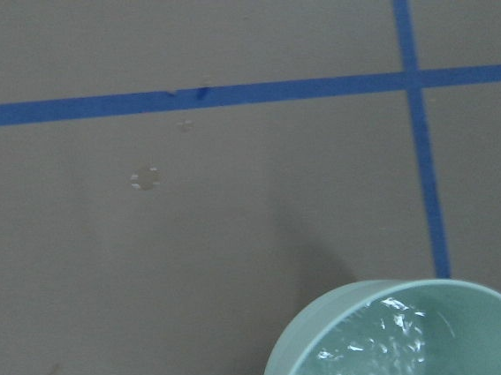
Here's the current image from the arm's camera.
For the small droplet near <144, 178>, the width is 0.5 inches.
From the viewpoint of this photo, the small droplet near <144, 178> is 8.1 inches away.
